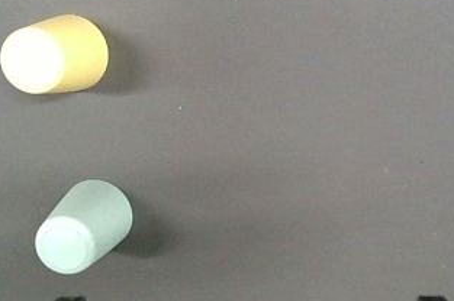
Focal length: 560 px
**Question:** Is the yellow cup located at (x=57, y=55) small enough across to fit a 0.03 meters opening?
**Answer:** No.

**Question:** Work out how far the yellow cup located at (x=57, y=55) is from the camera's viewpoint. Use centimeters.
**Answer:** About 47.5 centimeters.

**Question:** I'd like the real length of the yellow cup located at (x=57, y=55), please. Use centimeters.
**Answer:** Around 10.0 centimeters long.

